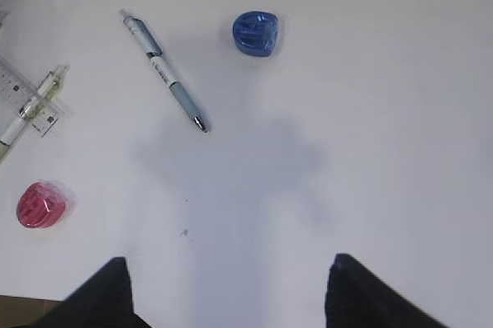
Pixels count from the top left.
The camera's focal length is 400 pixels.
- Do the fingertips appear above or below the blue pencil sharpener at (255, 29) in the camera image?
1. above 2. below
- 2.
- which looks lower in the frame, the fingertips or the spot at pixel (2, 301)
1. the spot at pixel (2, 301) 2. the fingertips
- 1.
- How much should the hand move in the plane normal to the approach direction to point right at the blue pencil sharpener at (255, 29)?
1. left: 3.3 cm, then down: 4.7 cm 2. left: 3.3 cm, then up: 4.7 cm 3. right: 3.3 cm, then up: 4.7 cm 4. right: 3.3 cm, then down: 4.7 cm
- 3.
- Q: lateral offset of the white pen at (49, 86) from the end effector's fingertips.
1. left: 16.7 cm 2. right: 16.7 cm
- 1.
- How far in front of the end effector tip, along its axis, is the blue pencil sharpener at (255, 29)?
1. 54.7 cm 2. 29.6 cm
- 2.
